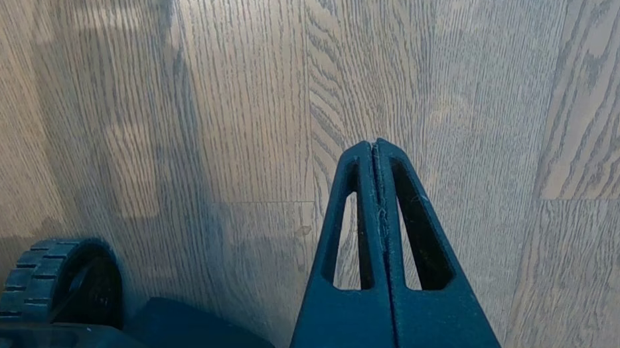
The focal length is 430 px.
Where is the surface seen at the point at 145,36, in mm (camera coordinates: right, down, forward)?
(-164, -138, 438)

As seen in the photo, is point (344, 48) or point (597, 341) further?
point (597, 341)

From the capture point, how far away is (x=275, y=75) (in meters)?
0.441

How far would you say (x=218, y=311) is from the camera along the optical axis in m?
0.575

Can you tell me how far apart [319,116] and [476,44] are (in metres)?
0.172

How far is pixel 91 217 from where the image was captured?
21.06 inches

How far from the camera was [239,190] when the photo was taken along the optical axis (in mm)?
499

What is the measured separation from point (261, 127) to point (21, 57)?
25.4 cm

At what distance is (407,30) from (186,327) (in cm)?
42.4

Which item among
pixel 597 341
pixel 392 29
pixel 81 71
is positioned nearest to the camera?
pixel 392 29

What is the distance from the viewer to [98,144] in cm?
49.3

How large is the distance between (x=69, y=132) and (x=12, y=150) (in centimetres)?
7.4

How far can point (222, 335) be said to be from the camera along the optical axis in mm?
532

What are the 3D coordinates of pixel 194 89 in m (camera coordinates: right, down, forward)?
(-0.120, -0.088, 0.456)

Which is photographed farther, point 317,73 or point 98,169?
point 98,169

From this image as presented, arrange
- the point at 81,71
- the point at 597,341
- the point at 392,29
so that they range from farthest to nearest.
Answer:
the point at 597,341 > the point at 81,71 > the point at 392,29

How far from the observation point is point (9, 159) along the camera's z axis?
1.676 ft

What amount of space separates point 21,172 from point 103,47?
19.1cm

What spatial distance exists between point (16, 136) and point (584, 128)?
616 mm

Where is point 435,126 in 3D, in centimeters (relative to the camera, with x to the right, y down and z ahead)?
(13.2, -4.9, 44.3)

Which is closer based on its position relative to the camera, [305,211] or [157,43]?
[157,43]

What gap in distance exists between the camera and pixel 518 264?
0.498 metres

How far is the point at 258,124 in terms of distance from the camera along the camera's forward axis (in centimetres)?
46.5
